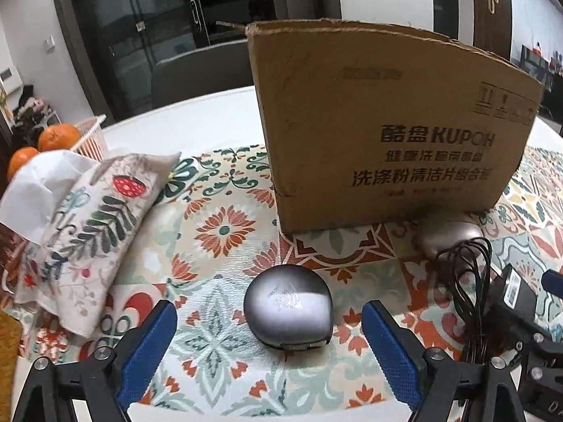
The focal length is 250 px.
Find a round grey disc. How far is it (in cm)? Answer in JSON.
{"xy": [287, 302], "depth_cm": 13.6}
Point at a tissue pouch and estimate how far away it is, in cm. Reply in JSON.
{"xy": [68, 273], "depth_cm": 14.3}
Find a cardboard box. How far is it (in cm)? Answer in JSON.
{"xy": [384, 121], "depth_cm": 11.8}
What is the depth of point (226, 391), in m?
0.13
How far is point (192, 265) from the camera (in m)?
0.20
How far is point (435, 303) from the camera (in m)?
0.14
